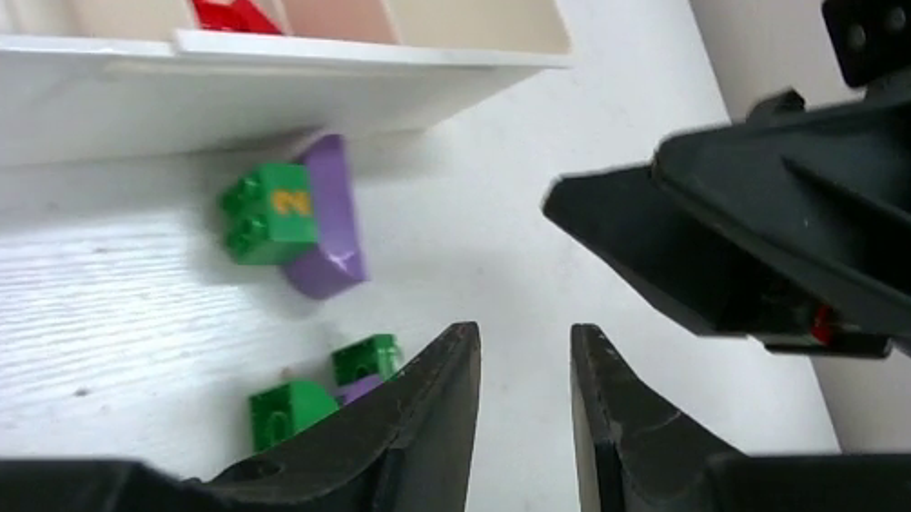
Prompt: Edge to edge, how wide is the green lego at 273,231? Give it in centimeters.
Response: 3.4 centimeters.

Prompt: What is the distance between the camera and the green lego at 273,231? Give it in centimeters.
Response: 25.8 centimeters.

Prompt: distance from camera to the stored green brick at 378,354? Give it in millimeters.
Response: 279 millimeters.

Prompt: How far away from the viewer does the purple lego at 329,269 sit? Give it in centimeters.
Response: 27.9 centimeters.

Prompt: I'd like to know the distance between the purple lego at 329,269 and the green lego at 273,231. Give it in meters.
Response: 0.029 meters.

